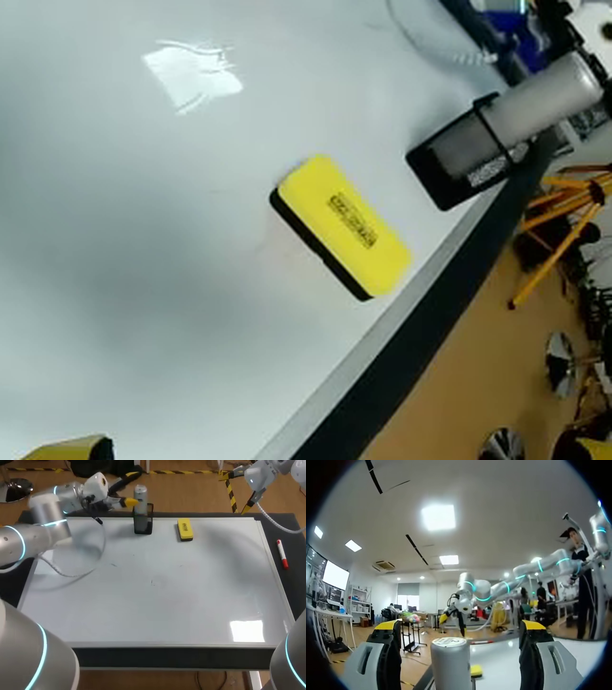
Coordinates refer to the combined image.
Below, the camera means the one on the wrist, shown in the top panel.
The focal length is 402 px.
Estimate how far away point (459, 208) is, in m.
0.416
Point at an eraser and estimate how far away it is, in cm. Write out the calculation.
Pixel: (342, 225)
Endpoints: (291, 169), (396, 289)
Size in pixels = sqrt((396 - 291)**2 + (289 - 169)**2) = 159 px
Physical size ~ 11.4 cm
Distance from the camera = focal length * physical size / size in pixels = 402 * 11.4 / 159 = 28.8 cm
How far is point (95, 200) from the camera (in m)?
0.212
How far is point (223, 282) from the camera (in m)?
0.247
